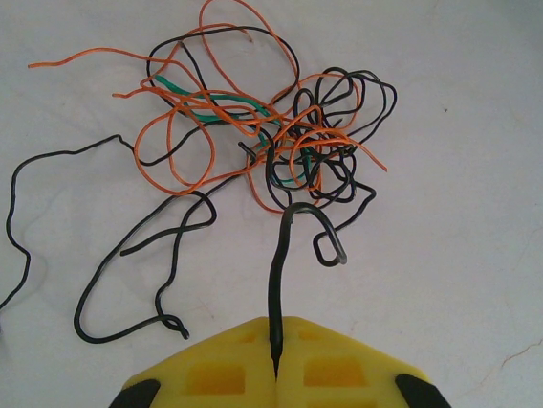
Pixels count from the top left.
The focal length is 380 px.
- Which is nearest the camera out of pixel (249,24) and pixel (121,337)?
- pixel (121,337)
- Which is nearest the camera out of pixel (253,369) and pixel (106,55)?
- pixel (253,369)
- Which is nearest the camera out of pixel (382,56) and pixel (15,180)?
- pixel (15,180)
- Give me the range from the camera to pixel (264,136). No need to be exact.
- approximately 24cm
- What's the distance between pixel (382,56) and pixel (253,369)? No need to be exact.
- approximately 27cm
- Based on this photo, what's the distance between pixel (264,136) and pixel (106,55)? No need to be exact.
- approximately 11cm
